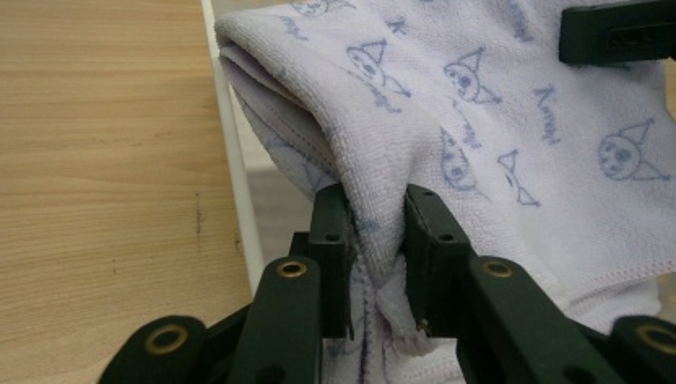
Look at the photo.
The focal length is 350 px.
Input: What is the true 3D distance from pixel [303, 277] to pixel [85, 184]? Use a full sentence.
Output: The straight-line distance between pixel [303, 277] and pixel [85, 184] is 20.1 centimetres.
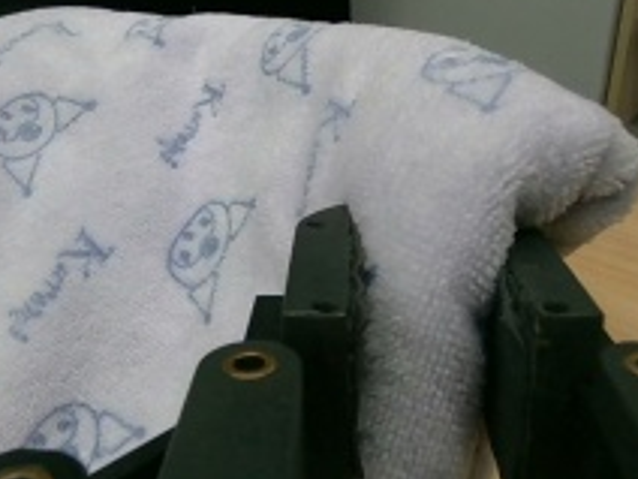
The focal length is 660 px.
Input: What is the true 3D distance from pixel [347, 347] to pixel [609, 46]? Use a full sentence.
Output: The straight-line distance between pixel [347, 347] and pixel [609, 46] is 147.4 centimetres.
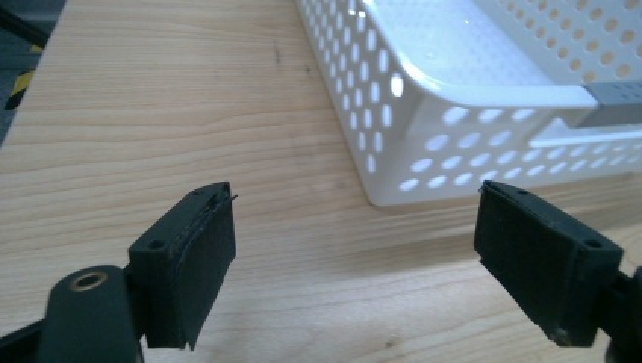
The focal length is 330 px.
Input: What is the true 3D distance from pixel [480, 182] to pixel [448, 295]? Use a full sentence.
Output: The straight-line distance between pixel [480, 182] and pixel [448, 295] is 6.0 centimetres.
